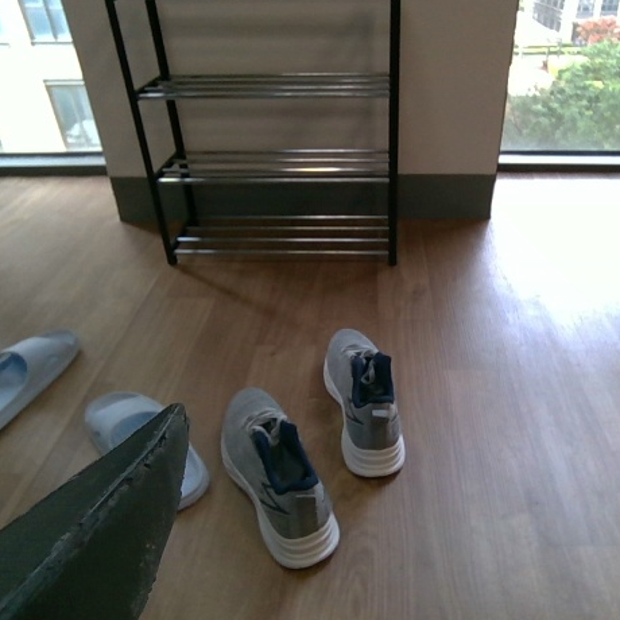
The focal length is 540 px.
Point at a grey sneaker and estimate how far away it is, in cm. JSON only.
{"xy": [264, 457], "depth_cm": 57.8}
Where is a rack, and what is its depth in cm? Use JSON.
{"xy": [306, 235], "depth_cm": 131.9}
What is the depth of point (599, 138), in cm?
176.5
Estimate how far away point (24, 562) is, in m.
0.062
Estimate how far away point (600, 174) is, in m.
1.719
